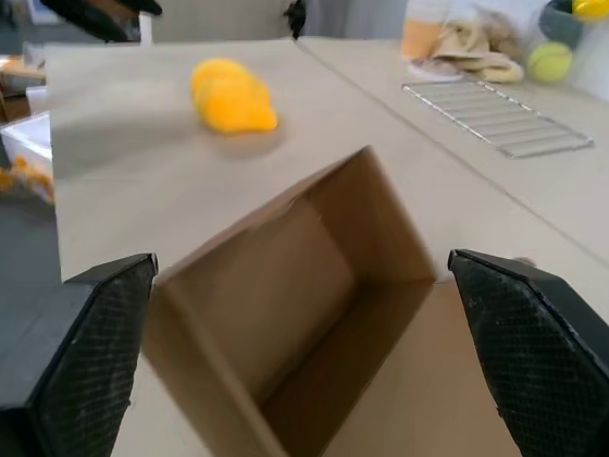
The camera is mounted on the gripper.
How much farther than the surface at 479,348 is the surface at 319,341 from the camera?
It's 0.157 m farther away.
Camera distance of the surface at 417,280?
Somewhere near 0.250 m.
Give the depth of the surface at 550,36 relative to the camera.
Its depth is about 0.713 m.
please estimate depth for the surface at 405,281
0.258 m from the camera.
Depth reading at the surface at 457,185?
It's roughly 0.422 m from the lens.
